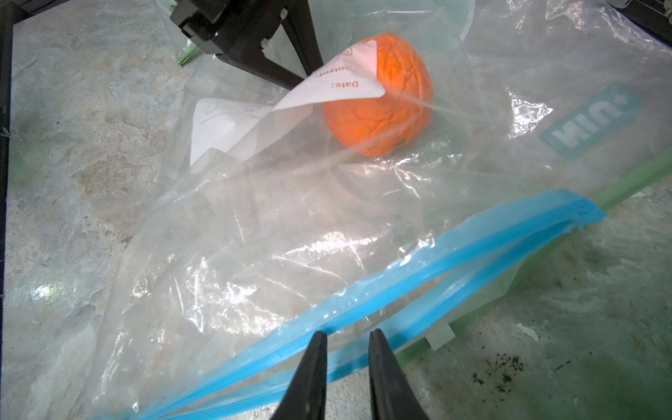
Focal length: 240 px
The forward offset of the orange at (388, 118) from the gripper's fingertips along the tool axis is 8 centimeters.
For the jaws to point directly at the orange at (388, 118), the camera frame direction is up.
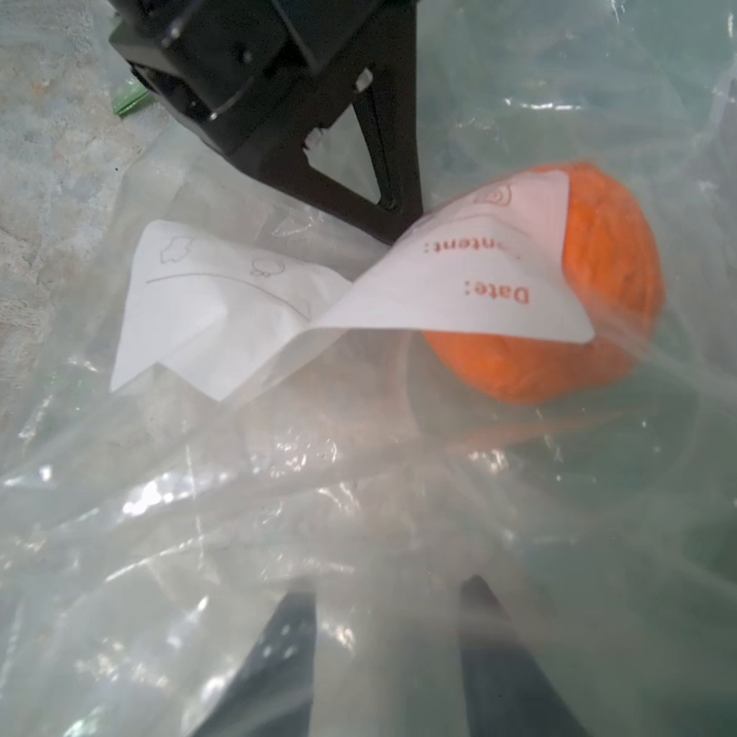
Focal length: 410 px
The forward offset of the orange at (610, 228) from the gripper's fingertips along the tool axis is 4 centimeters.
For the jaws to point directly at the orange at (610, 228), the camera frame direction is up.
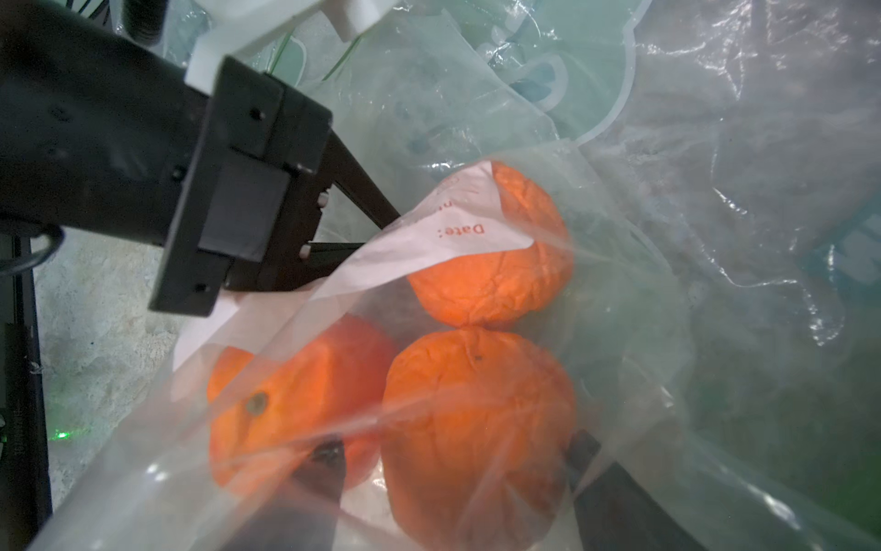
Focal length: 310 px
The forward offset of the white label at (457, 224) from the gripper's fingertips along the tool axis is 4 centimeters.
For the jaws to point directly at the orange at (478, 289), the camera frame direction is up.
